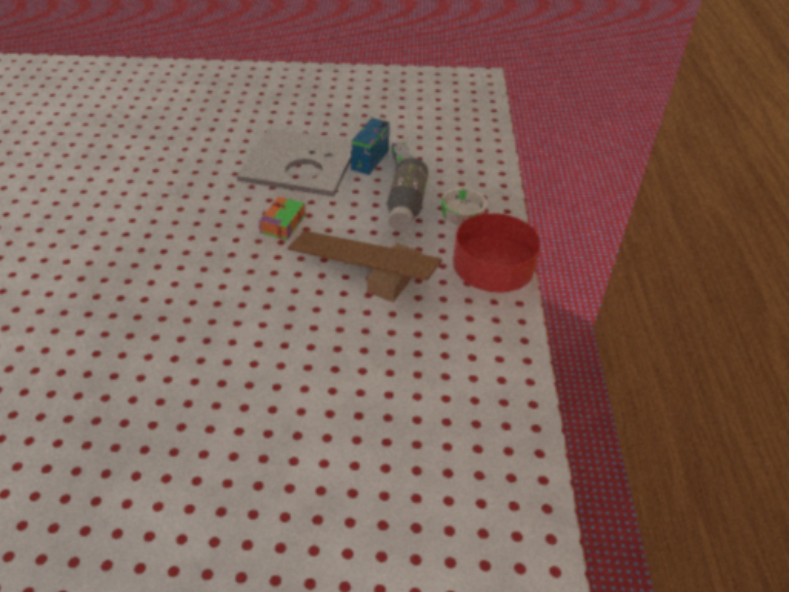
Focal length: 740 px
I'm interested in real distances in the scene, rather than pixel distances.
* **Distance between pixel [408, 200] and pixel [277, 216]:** 169 mm
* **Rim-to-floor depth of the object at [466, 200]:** 15 mm
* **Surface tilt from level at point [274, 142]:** 0°
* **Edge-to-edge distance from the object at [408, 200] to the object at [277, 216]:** 107 mm
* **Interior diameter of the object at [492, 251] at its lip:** 98 mm
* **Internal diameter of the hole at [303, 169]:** 54 mm
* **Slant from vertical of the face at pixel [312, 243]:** 79°
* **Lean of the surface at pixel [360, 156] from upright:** 0°
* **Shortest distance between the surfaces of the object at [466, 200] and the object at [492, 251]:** 27 mm
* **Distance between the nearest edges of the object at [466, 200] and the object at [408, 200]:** 23 mm
